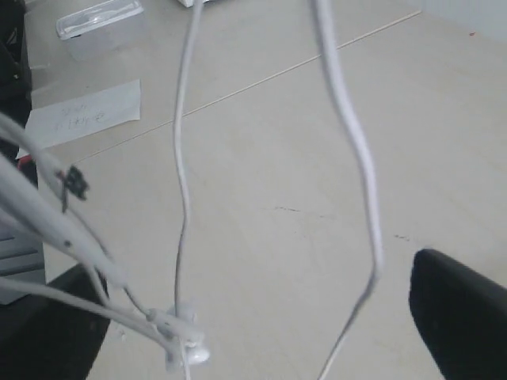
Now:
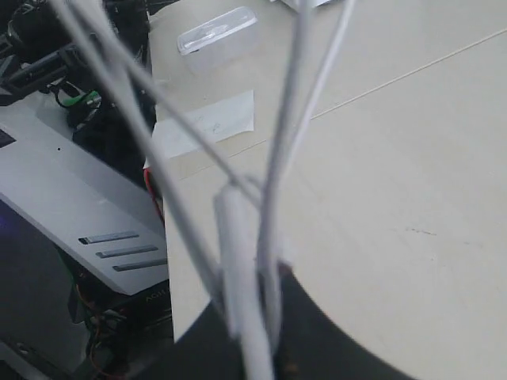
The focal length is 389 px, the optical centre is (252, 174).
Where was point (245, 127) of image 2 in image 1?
[131, 116]
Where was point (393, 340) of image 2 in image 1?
[262, 301]
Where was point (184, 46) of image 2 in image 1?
[64, 30]
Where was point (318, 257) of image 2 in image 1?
[200, 237]
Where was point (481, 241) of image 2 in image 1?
[334, 213]
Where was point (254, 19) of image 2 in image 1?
[141, 8]
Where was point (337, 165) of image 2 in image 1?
[219, 153]
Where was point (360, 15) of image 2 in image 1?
[244, 15]
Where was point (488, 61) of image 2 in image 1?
[347, 64]
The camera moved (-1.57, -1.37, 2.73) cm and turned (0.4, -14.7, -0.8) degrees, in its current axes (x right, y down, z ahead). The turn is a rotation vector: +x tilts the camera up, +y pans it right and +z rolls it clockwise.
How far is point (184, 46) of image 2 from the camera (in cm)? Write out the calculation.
In image 1: (64, 30)
Lens distortion: small
With the camera's turn undone = (64, 30) rotated by (-0.4, 14.7, 0.8) degrees = (178, 43)
Disparity in x = 178 - 184 = -6 px, too small to triangulate
Depth ≈ 87.1 cm
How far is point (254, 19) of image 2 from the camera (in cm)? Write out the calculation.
In image 1: (141, 8)
Lens distortion: small
With the camera's turn undone = (141, 8) rotated by (-0.4, 14.7, 0.8) degrees = (246, 17)
Disparity in x = 246 - 254 = -8 px, too small to triangulate
Depth ≈ 84.2 cm
